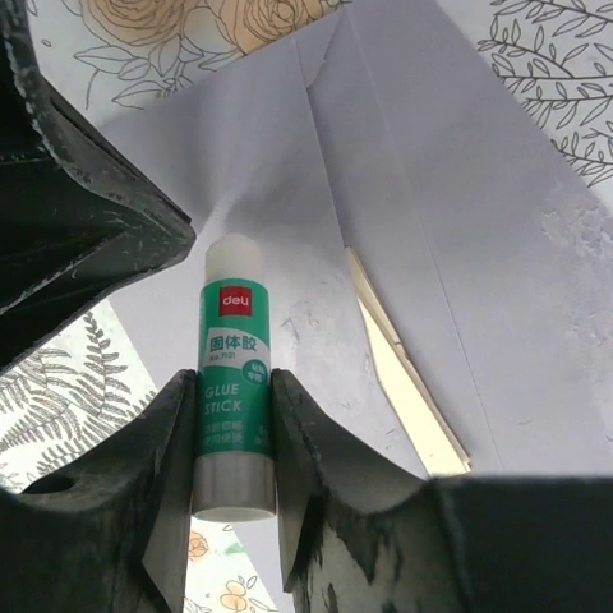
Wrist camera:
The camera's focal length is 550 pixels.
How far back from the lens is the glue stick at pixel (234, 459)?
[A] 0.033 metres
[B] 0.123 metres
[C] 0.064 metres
[B]
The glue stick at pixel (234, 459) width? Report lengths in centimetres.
1.7 centimetres
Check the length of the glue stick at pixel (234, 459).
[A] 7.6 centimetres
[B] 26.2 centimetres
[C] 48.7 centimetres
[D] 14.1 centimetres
[A]
